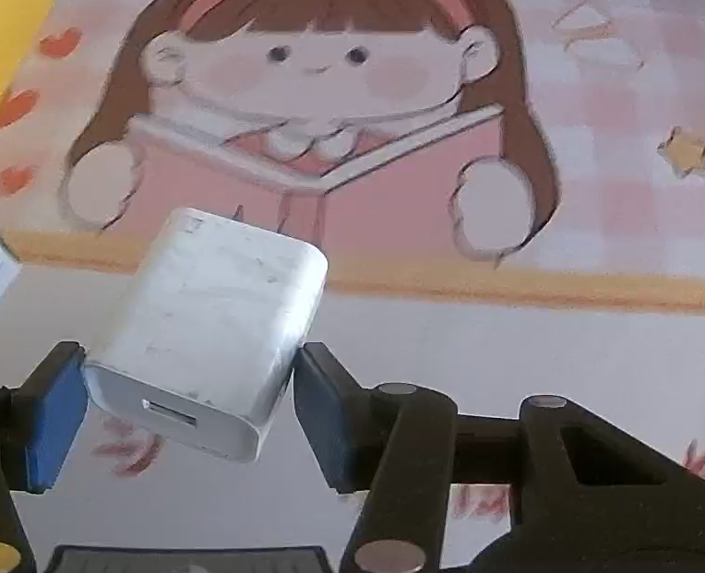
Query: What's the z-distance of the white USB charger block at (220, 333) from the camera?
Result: 13.8 cm
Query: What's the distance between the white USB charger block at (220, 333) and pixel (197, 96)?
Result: 19.2 cm
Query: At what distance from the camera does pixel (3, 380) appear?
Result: 23.2 cm
